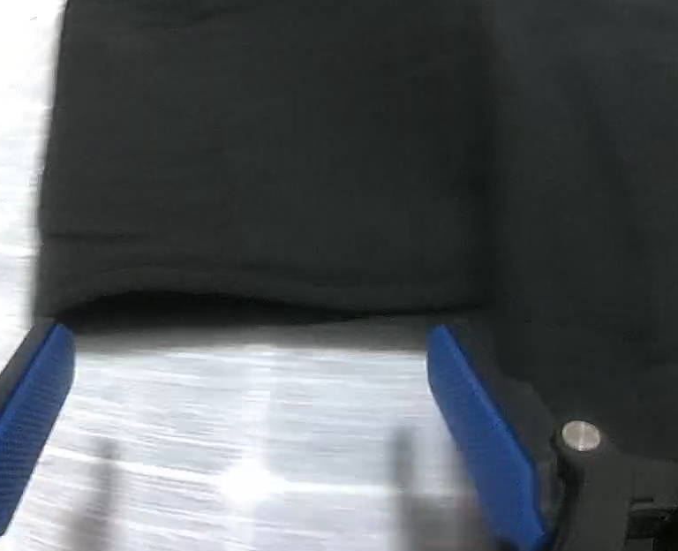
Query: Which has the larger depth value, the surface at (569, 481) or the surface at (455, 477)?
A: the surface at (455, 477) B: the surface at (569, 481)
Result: A
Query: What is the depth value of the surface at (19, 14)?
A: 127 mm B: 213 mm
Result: B
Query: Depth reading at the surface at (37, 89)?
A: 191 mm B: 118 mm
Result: A
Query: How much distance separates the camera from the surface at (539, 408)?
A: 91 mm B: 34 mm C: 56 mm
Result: A
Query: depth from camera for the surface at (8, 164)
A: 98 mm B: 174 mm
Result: B
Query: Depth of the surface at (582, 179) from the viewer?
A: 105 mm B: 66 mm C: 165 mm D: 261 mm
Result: C
